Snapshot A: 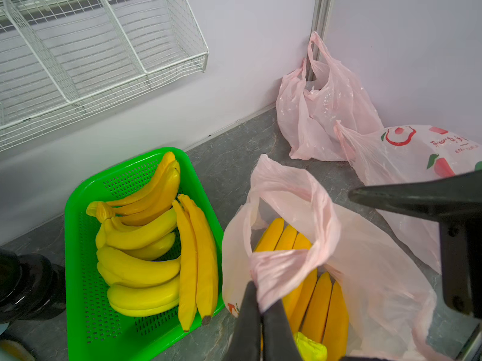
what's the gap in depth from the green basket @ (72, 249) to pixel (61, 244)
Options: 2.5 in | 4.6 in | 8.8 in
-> 4.6 in
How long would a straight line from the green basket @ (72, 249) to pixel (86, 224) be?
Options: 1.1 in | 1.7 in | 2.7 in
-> 2.7 in
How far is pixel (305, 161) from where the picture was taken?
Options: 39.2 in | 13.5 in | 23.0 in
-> 23.0 in
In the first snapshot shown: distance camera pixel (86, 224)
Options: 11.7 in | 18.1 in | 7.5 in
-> 18.1 in
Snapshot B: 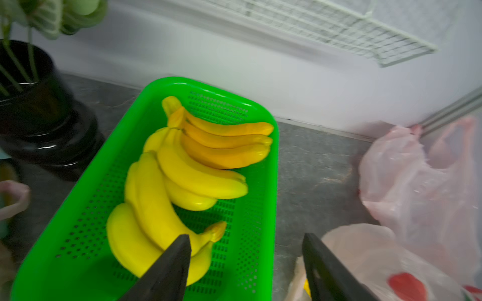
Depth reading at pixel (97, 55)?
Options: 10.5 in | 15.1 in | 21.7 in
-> 15.1 in
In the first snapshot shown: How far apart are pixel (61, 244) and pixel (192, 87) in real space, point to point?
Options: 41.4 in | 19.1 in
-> 19.1 in
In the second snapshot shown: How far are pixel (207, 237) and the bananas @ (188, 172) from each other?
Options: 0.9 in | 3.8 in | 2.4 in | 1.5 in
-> 3.8 in
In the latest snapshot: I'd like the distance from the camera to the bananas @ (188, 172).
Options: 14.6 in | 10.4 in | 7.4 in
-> 10.4 in
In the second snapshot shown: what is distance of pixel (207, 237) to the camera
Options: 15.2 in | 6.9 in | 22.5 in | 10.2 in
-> 10.2 in
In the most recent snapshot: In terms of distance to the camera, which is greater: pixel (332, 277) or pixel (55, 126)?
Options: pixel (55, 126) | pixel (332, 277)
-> pixel (55, 126)
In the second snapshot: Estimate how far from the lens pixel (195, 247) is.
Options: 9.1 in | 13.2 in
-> 9.1 in
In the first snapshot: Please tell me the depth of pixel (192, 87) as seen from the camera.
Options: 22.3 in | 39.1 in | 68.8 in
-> 22.3 in
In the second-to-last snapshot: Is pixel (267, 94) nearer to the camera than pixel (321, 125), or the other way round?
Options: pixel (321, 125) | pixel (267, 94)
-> pixel (321, 125)
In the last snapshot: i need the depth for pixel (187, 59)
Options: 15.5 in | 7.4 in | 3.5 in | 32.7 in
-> 15.5 in
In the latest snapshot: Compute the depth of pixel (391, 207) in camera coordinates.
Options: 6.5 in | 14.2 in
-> 14.2 in
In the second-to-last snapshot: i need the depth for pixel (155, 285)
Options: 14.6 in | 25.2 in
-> 14.6 in
